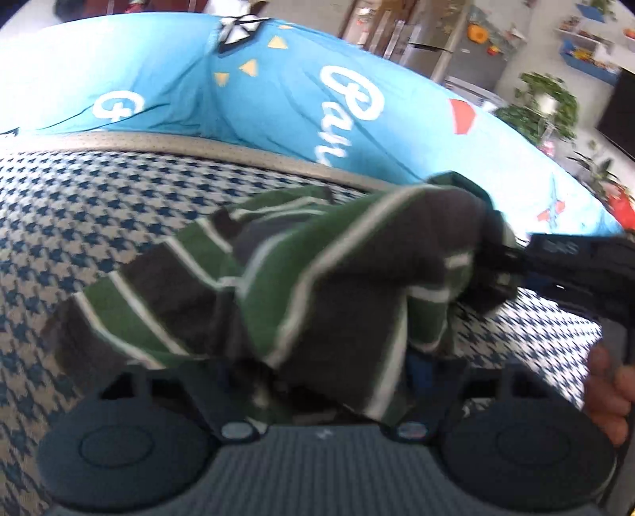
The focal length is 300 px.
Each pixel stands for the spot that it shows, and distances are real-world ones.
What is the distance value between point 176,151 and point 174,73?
10.3 cm

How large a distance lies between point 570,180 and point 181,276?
2.434 ft

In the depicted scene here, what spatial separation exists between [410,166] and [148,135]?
34.6 cm

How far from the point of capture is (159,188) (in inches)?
9.35

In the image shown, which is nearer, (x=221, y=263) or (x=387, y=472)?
(x=387, y=472)

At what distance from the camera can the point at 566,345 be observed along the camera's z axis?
0.283 meters

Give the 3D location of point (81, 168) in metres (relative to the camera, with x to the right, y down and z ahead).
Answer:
(-0.258, -0.112, 0.220)

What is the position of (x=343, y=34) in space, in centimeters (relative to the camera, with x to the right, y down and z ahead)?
(25.7, -326.3, 305.7)

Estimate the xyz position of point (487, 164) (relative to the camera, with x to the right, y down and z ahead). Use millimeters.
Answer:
(266, -177, 406)

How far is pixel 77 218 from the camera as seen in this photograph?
18.1cm

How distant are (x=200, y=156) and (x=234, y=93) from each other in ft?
0.282

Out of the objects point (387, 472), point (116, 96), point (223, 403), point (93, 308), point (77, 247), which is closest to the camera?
point (387, 472)

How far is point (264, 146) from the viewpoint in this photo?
1.083ft

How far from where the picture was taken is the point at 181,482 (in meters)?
0.042

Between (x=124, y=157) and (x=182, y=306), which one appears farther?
(x=124, y=157)

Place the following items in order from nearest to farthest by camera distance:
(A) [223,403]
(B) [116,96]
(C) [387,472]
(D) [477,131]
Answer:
1. (C) [387,472]
2. (A) [223,403]
3. (B) [116,96]
4. (D) [477,131]

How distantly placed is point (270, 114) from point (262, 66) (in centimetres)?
6.4

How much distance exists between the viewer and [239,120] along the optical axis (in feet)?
1.005

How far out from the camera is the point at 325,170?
1.141 ft

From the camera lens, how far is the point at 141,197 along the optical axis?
0.221 m

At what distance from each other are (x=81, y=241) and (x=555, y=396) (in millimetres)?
284

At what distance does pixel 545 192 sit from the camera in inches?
18.00

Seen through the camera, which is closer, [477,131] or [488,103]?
[477,131]
